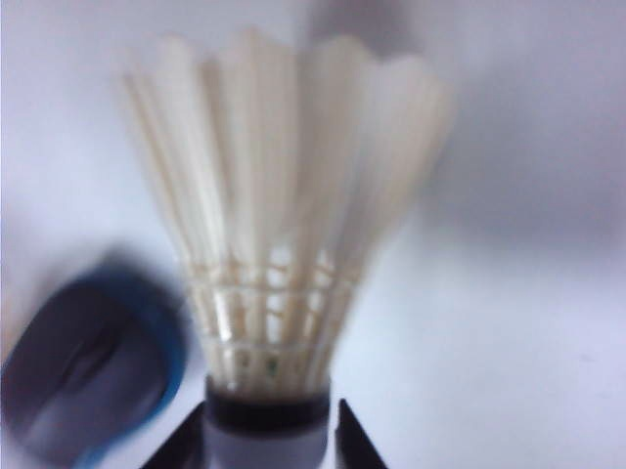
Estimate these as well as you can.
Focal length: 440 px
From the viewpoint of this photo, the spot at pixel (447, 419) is 14 centimeters away.
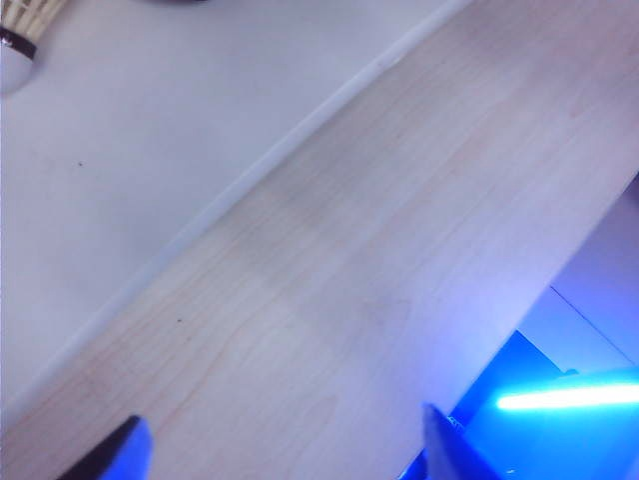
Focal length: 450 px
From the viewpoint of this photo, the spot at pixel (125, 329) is 23 centimeters away.
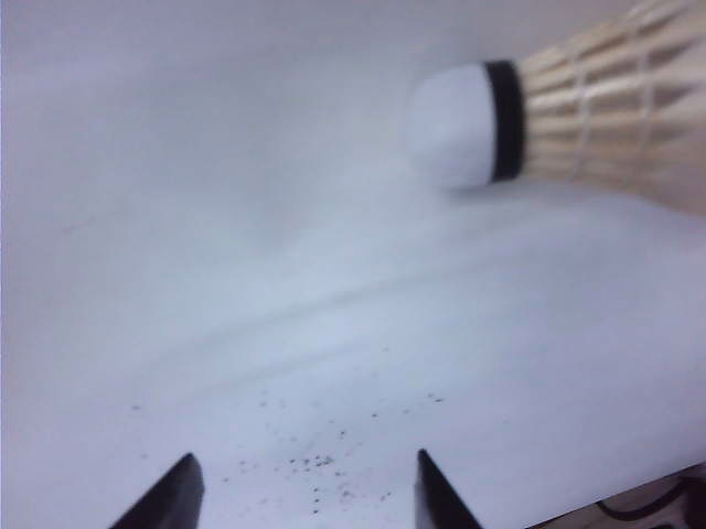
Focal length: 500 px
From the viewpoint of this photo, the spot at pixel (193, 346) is 15 centimeters away.
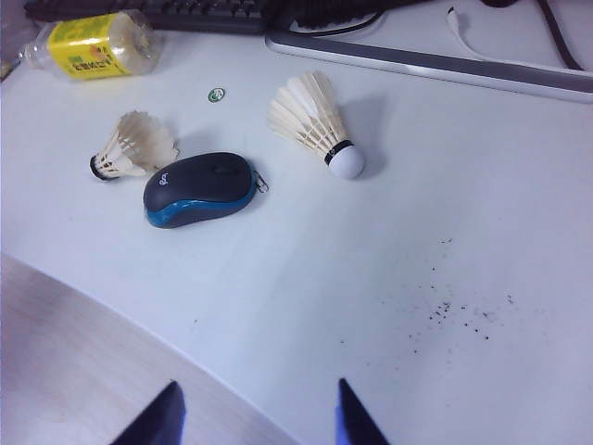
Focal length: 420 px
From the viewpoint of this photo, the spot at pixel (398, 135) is 35 centimeters away.
